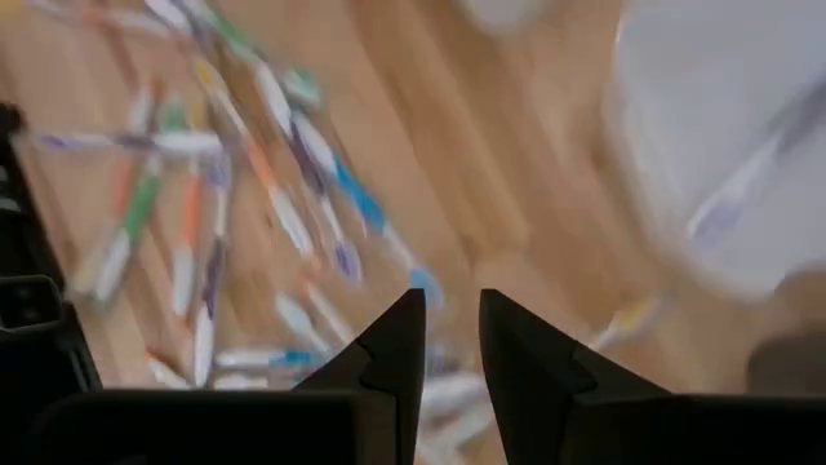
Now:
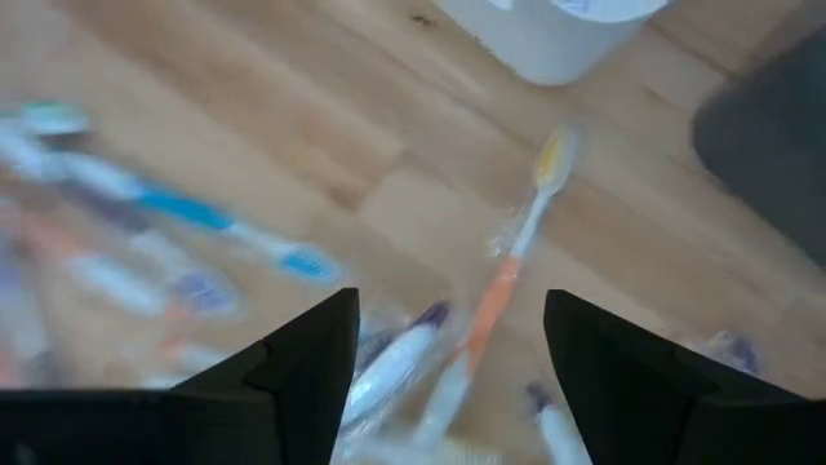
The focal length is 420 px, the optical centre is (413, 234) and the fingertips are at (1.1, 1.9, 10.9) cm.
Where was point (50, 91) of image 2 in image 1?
[308, 62]
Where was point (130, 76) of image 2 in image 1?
[366, 82]
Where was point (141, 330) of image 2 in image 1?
[290, 257]
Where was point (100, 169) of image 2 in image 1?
[313, 136]
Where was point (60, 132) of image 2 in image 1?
[301, 96]
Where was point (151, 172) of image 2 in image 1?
[343, 153]
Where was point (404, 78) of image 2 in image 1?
[561, 193]
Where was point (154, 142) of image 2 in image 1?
[358, 136]
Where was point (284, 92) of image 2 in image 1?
[468, 151]
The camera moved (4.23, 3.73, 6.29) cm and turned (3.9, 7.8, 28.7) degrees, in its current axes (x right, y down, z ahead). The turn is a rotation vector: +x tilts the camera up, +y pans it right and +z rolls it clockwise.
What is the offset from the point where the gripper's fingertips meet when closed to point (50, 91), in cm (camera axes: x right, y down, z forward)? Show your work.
Same point in image 1: (308, 62)
Lens distortion: small
Corrected for the turn = (308, 62) rotated by (-3.9, -7.8, -28.7) degrees = (183, 172)
Shift in x = 183 − 50 = 133 px
Pixels from centre = 183 − 413 = -230 px
Depth = (focal length × move right − pixels from centre × move ahead) ÷ shift = (420 × 4.23 − (-230) × 6.29) ÷ 133 = (1776.6 − (-1446.7)) ÷ 133 = 3223.3 ÷ 133 = 24.2 cm
Right of the camera ≈ -21.1 cm
Down from the camera ≈ -8.4 cm
Offset = (right, down, depth) − fingertips = (-21.1, -8.4, 24.2) − (1.1, 1.9, 10.9) = (-22.2, -10.3, 13.3) cm
Would the fingertips close on that exact spot? no
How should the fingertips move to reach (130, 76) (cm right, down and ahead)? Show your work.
Same point in image 1: (366, 82)
Lens distortion: small
Corrected for the turn = (366, 82) rotated by (-3.9, -7.8, -28.7) degrees = (249, 163)
Shift in x = 249 − 130 = 119 px
Pixels from centre = 249 − 413 = -164 px
Depth = (focal length × move right − pixels from centre × move ahead) ÷ shift = (420 × 4.23 − (-164) × 6.29) ÷ 119 = (1776.6 − (-1031.56)) ÷ 119 = 2808.16 ÷ 119 = 23.6 cm
Right of the camera ≈ -16.1 cm
Down from the camera ≈ -9.0 cm
Offset = (right, down, depth) − fingertips = (-16.1, -9.0, 23.6) − (1.1, 1.9, 10.9) = (-17.2, -10.9, 12.7) cm
Would the fingertips close on that exact spot? no
